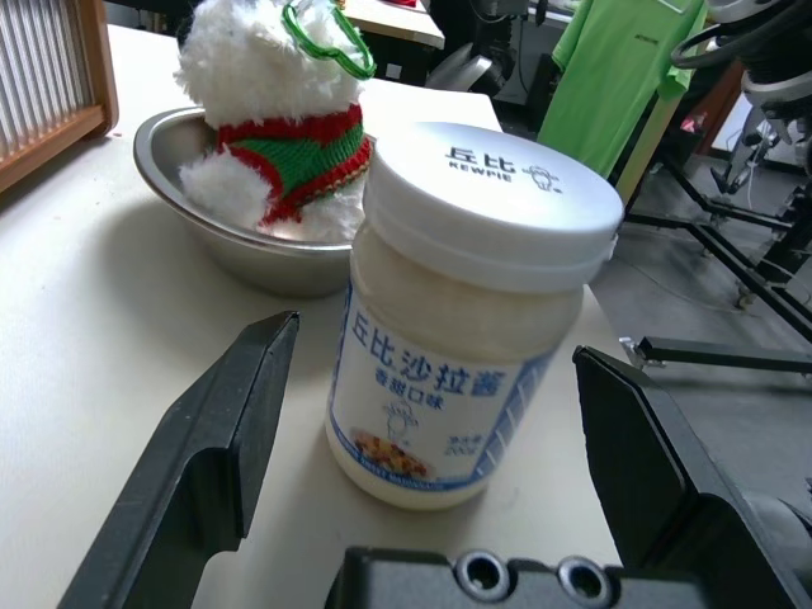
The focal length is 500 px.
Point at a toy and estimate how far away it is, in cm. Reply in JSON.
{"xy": [274, 70], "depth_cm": 20.4}
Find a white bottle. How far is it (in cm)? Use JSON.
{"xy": [484, 237], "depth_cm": 10.5}
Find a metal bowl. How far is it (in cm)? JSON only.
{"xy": [263, 254], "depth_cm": 20.5}
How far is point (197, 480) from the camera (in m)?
0.07
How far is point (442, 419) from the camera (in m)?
0.14
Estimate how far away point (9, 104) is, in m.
0.25
